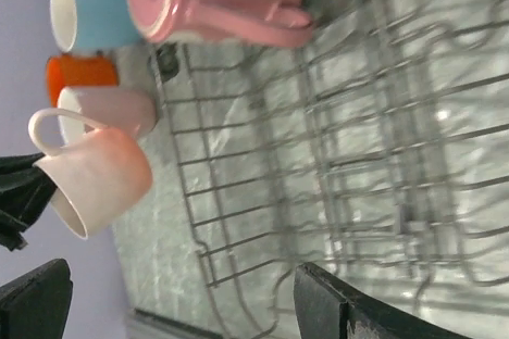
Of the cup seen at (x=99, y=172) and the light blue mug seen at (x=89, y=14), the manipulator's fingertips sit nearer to the cup.
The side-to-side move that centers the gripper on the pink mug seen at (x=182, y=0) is 0.9 cm to the left.
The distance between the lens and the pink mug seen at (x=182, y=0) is 29.4 cm.
